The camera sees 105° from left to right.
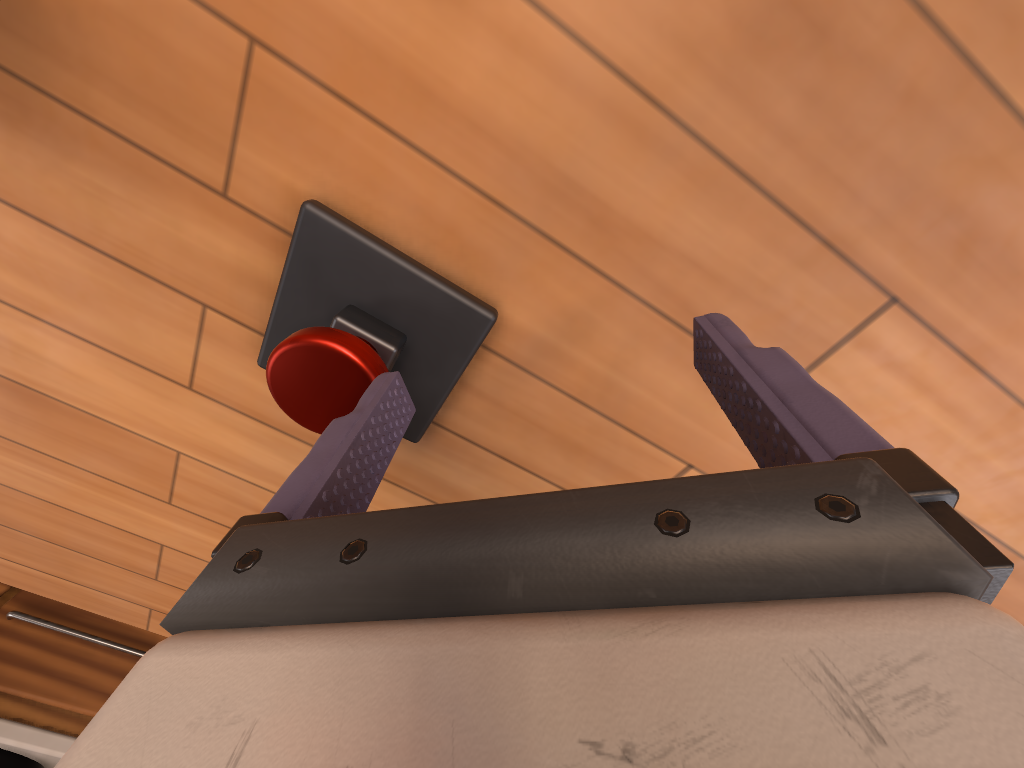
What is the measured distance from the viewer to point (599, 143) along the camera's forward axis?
0.574ft

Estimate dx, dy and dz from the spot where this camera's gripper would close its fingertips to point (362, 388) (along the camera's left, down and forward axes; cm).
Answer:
(7.8, 0.8, 2.5)

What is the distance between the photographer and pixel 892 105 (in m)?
0.160

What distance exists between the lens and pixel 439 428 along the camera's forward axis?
0.268 m

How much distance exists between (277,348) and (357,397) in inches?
1.53

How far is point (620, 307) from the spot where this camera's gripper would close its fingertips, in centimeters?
8.5

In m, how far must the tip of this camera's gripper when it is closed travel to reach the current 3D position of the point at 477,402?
0.109

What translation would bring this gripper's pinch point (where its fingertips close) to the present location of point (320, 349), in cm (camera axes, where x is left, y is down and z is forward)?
(9.3, -0.8, 1.6)

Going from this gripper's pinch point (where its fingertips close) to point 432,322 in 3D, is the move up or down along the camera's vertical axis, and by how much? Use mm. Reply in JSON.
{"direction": "up", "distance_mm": 27}

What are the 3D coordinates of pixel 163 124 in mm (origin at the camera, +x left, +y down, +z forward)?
(164, -122, 185)

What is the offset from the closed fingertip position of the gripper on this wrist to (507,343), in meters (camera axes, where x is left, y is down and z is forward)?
(0.014, -0.017, 0.078)

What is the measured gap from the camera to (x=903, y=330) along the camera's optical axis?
20.8 cm

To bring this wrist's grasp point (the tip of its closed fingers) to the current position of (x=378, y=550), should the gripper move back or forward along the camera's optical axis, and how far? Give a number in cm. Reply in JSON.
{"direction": "back", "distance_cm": 8.8}

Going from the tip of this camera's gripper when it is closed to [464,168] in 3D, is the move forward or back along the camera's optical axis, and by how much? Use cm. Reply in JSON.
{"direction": "forward", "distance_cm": 3.2}

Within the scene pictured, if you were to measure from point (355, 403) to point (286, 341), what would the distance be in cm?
3.9

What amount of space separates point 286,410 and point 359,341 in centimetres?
5.1

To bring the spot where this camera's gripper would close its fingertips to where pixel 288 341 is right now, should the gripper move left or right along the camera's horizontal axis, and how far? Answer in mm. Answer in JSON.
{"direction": "left", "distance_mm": 107}

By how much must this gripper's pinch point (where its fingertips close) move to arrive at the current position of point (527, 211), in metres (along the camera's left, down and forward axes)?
(0.004, -0.078, 0.040)

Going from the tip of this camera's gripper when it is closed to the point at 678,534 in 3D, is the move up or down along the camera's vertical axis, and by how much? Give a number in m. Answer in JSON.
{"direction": "down", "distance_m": 0.027}

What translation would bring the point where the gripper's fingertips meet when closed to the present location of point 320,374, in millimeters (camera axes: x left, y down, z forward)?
(96, 2, 23)
